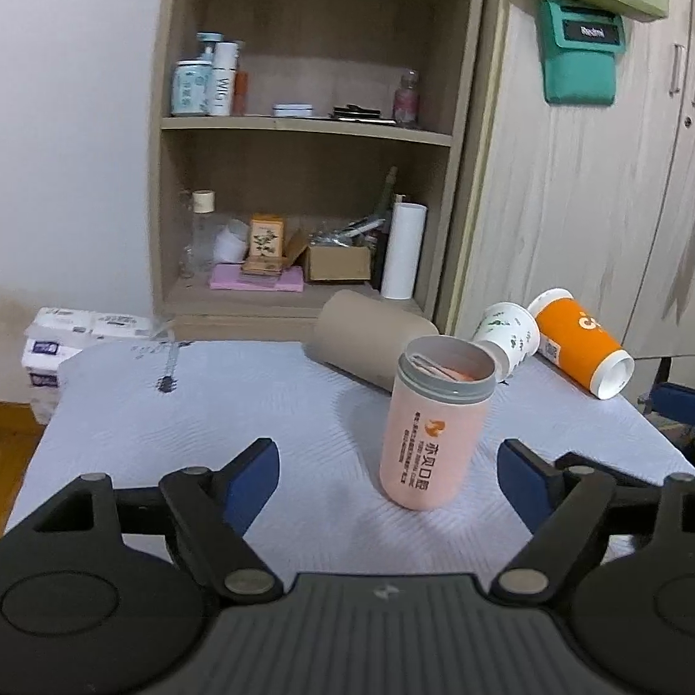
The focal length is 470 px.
What's the real length of the pink cup at column 445, row 382, longest dimension? -> It's about 0.122 meters long.
need width of the pink cup at column 445, row 382 -> About 0.059 meters across.
Which is more close to camera, the pink cup at column 445, row 382 or the orange paper cup at column 584, row 350? -> The nearer one is the pink cup.
